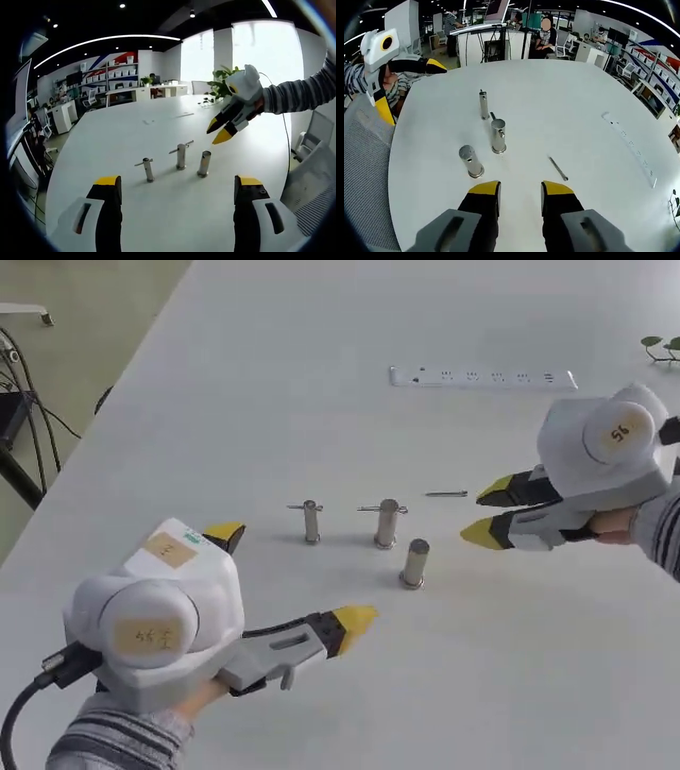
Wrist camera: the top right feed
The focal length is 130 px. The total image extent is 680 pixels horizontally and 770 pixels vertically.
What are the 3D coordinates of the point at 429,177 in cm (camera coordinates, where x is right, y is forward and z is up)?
(-14.1, 16.4, -8.8)

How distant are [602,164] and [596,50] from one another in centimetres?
356.7

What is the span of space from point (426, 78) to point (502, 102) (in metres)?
0.37

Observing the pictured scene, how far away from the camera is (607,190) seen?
16.1 cm

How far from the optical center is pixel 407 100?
30.3cm

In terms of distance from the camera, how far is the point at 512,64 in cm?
48.7

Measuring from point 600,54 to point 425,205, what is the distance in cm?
401.8

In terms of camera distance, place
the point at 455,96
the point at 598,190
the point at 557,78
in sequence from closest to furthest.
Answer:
the point at 598,190, the point at 455,96, the point at 557,78

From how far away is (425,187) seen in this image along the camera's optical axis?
15.2 cm

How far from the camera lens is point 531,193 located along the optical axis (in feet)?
0.55

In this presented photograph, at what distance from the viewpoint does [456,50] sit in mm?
2875

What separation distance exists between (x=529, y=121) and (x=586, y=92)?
0.948 ft

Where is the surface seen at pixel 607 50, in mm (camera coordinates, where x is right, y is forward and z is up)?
(2957, 2464, 2367)

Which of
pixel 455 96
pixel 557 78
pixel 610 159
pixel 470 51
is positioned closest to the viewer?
pixel 610 159

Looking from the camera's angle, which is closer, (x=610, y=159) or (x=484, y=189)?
(x=484, y=189)

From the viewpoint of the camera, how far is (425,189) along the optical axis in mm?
149

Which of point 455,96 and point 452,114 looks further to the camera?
point 455,96

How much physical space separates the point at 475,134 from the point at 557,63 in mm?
589

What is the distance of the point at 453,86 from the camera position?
13.77 inches

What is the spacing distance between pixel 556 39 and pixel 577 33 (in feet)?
7.88

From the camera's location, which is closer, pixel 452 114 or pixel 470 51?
pixel 452 114

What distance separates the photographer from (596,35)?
253.8 centimetres

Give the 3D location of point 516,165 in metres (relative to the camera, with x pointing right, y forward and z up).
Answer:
(0.008, 0.198, -0.065)
